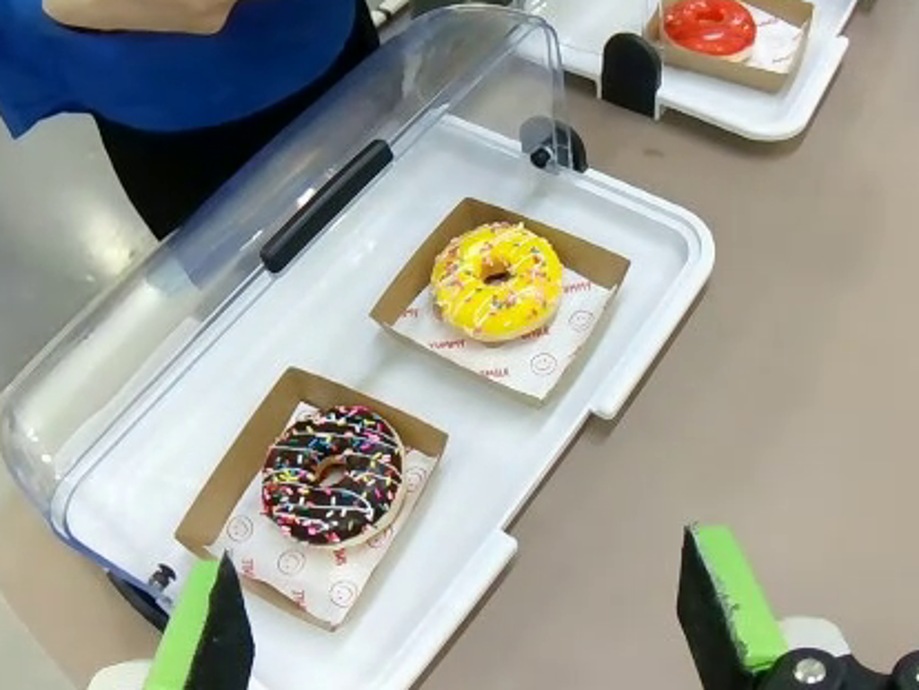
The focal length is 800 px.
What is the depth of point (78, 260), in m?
2.014
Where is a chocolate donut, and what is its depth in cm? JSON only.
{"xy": [331, 480], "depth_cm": 49.2}
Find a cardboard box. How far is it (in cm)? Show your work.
Position in the image: (582, 258)
Opposite edges: (418, 251), (591, 337)
Size in pixels = √((591 − 418)² + (337 − 251)²) = 193 px
True size ≈ 14.1 cm
Depth = focal length × true size / size in pixels = 800 × 14.1 / 193 = 58.4 cm
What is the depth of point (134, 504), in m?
0.535
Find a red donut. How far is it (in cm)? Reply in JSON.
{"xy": [711, 25], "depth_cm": 68.2}
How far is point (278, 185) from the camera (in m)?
0.424
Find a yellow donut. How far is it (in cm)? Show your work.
Position in the image: (500, 271)
Opposite edges: (440, 311), (555, 254)
Size in pixels = √((555 − 440)² + (311 − 254)²) = 128 px
True size ≈ 9.1 cm
Depth = focal length × true size / size in pixels = 800 × 9.1 / 128 = 56.9 cm
